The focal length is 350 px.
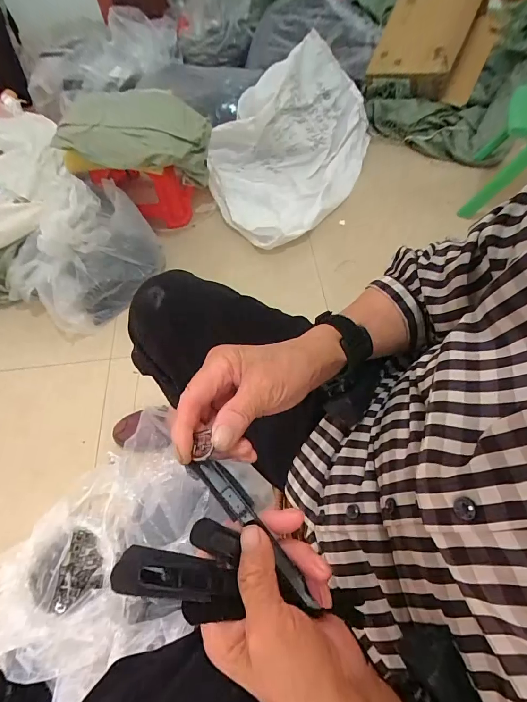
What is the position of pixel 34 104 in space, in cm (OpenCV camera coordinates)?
(-108.7, -117.2, 166.8)

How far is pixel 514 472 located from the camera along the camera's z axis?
18.7cm

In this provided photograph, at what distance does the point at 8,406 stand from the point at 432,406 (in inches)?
38.74

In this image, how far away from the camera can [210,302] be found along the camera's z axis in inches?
17.97

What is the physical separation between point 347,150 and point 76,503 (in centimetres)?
142.3

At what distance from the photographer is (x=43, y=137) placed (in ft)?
3.779

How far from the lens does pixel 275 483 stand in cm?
46.9

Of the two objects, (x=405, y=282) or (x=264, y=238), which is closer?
(x=405, y=282)

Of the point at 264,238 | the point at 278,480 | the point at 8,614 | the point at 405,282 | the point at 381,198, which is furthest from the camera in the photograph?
the point at 381,198

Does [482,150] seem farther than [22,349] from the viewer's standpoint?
Yes

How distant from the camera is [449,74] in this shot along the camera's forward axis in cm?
132.5

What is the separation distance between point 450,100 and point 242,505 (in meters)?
1.690

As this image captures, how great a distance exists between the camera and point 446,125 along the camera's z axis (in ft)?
4.254

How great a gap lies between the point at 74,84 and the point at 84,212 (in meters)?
1.036

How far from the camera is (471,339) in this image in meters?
0.258

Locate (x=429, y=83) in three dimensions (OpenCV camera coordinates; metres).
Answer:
(0.613, -0.988, 1.296)

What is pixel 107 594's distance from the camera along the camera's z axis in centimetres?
63.6

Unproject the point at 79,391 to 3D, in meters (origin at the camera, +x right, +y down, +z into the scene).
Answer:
(-0.481, 0.107, 0.918)

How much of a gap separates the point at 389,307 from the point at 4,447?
0.920m

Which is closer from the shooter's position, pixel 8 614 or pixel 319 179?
pixel 8 614

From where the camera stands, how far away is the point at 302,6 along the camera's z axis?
121.5cm

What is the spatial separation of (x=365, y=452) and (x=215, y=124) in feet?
4.363

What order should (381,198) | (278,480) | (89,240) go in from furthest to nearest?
(381,198) → (89,240) → (278,480)
